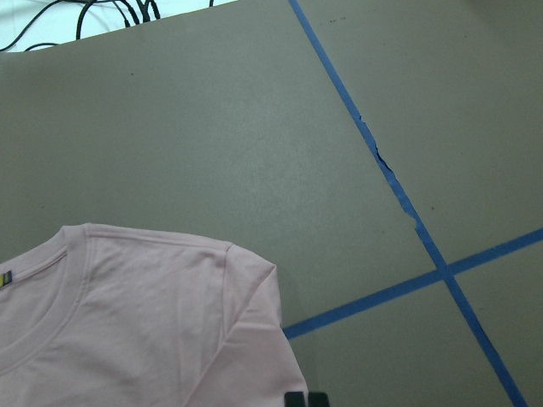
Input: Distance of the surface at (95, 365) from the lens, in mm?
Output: Roughly 311 millimetres from the viewpoint.
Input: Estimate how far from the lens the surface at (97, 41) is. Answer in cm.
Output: Roughly 47.5 centimetres.
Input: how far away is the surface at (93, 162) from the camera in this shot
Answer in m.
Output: Looks like 0.398 metres.
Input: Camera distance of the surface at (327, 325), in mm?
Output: Roughly 324 millimetres.
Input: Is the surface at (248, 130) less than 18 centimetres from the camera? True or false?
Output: False
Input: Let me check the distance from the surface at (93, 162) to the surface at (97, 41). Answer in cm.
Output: Close to 17.5 centimetres.
